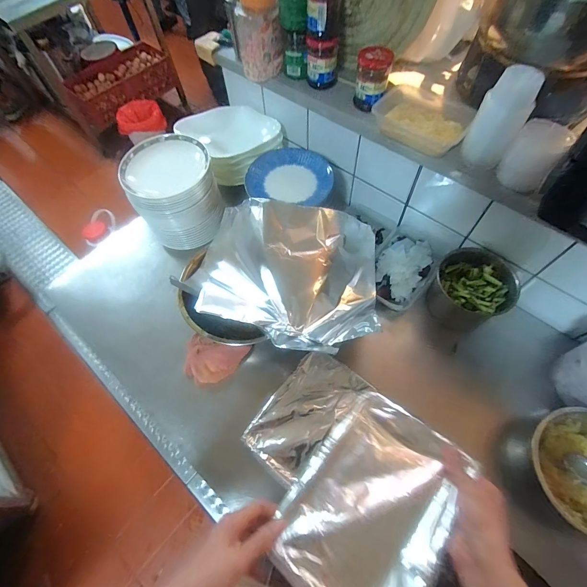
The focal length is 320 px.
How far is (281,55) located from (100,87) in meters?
2.160

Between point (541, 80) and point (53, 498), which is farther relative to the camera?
point (53, 498)

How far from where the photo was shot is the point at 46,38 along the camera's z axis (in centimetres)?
193.2

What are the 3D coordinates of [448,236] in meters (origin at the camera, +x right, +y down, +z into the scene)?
(0.357, -0.131, 0.735)

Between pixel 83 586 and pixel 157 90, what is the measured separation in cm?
272.6

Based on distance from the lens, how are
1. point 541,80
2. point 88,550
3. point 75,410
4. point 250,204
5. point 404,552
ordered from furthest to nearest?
1. point 75,410
2. point 88,550
3. point 250,204
4. point 541,80
5. point 404,552

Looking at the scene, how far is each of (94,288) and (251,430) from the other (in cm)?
54.0

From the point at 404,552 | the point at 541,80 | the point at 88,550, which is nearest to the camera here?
the point at 404,552

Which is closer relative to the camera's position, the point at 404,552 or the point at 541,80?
the point at 404,552

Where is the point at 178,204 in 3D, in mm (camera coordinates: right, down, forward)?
(-262, -203, 726)

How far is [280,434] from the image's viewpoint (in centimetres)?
61.3

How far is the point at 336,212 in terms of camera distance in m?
0.704

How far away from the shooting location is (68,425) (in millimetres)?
1356

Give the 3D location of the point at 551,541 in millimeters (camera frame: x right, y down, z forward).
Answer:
(467, 449, 579)

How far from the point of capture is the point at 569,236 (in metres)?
0.558

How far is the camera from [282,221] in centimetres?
67.4

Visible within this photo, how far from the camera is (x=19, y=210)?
2028mm

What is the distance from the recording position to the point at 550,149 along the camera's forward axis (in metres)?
0.523

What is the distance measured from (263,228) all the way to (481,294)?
18.52 inches

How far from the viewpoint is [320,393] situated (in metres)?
0.647

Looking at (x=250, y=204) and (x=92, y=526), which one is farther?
(x=92, y=526)

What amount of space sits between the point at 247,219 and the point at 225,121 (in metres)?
0.375

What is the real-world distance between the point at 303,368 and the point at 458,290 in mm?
359
